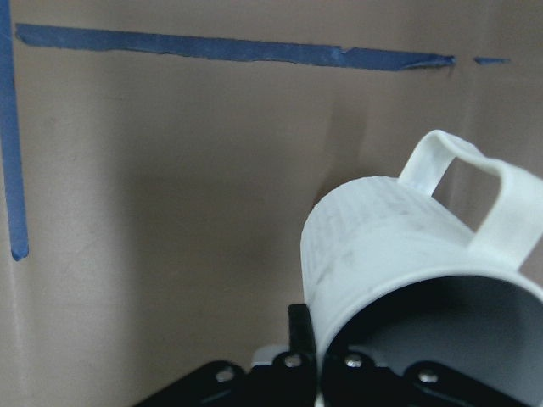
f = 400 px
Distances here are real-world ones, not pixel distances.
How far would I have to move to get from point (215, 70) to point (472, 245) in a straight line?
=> Point (215, 70) and point (472, 245) sit about 14.7 cm from each other.
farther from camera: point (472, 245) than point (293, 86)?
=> No.
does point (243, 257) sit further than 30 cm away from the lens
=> No.
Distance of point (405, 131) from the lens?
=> The camera depth at point (405, 131) is 21.7 cm.
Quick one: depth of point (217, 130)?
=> Point (217, 130) appears at a camera distance of 21.3 cm.
